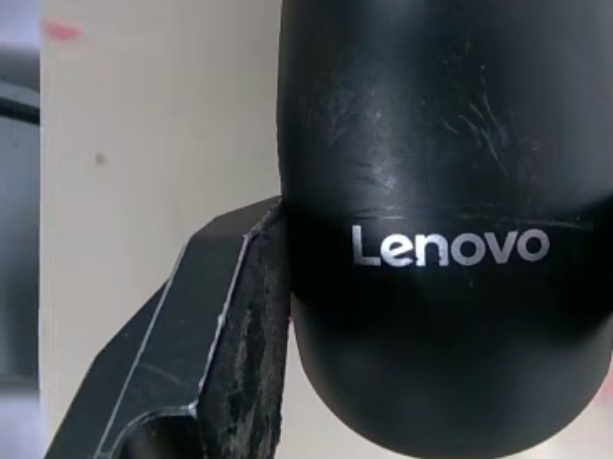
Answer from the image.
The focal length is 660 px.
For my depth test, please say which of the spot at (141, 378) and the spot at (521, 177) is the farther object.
spot at (521, 177)

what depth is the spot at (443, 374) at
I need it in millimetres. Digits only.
86

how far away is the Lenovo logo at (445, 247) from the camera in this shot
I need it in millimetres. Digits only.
84

